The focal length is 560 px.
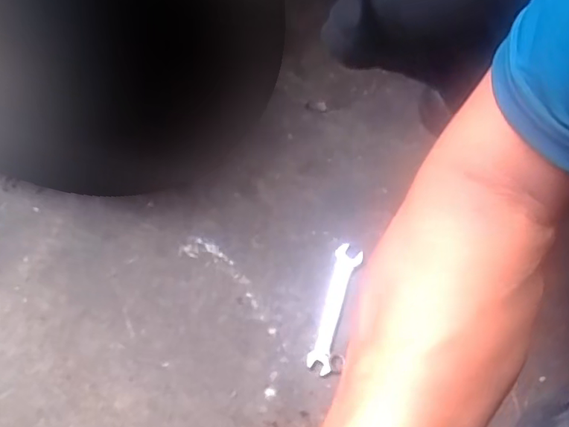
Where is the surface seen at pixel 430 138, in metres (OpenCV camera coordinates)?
(0.178, -0.090, 0.677)

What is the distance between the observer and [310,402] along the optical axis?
0.590 metres

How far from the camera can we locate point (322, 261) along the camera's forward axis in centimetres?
64.3

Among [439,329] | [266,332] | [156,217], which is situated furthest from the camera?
[156,217]

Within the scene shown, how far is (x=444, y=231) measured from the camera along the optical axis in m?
0.251

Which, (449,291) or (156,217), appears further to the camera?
(156,217)

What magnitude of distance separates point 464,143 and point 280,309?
1.323 feet

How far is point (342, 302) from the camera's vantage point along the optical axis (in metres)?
0.619

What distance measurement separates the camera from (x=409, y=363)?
0.786 ft

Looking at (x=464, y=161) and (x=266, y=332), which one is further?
(x=266, y=332)

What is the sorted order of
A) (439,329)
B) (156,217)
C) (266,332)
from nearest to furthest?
(439,329) < (266,332) < (156,217)

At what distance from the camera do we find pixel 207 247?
66.3cm

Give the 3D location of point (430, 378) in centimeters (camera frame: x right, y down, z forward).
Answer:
(6.3, 7.1, 24.0)

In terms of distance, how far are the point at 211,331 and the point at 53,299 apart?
185mm

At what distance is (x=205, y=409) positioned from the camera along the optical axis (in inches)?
23.27

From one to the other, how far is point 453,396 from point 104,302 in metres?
0.487

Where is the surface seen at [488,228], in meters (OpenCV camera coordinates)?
(0.090, 0.007, 0.245)

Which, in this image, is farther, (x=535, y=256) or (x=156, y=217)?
(x=156, y=217)

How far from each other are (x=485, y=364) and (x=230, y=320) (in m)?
0.416

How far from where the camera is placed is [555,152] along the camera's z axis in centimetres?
22.8

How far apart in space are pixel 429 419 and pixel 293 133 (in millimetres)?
499

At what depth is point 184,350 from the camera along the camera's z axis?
62.3 centimetres
